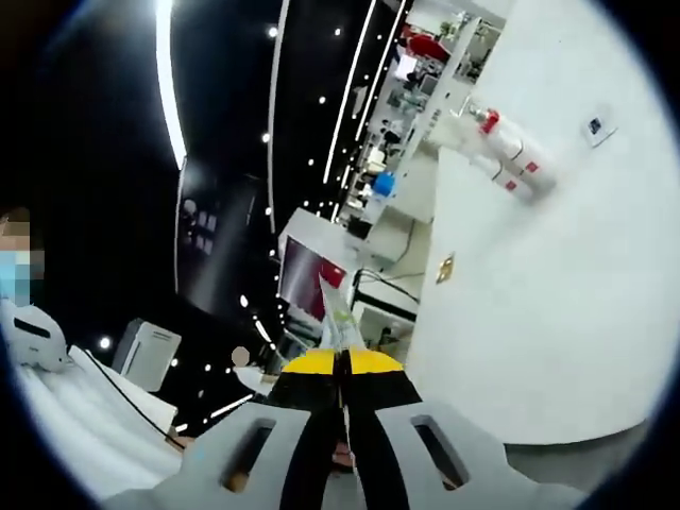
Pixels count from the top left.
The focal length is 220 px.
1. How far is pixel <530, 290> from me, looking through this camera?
The z-distance from the camera to pixel <530, 290> is 19.9cm.
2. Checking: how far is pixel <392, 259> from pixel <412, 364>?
The Euclidean distance from pixel <392, 259> to pixel <412, 364> measures 372.1cm.
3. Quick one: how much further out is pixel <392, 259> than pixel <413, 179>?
Seen from the camera, pixel <392, 259> lies further off than pixel <413, 179> by about 136.9cm.
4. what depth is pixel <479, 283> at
The depth of pixel <479, 283> is 32.6cm.
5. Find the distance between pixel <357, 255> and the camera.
Seen from the camera, pixel <357, 255> lies at a depth of 476.4cm.
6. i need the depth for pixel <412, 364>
Looking through the camera, pixel <412, 364> is about 42.0cm away.
